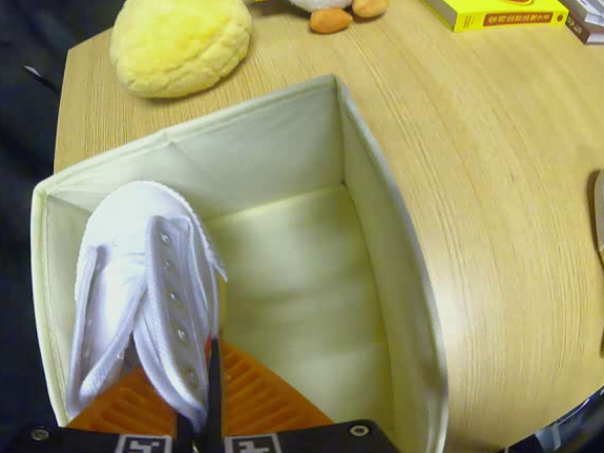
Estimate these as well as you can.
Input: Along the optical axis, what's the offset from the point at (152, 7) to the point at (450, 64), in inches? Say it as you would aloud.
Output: Three inches.
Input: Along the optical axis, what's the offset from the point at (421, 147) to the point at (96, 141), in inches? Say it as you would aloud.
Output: Two inches.
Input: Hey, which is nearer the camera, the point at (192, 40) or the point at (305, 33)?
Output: The point at (192, 40).
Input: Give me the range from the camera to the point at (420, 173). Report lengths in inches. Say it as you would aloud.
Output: Twelve inches.
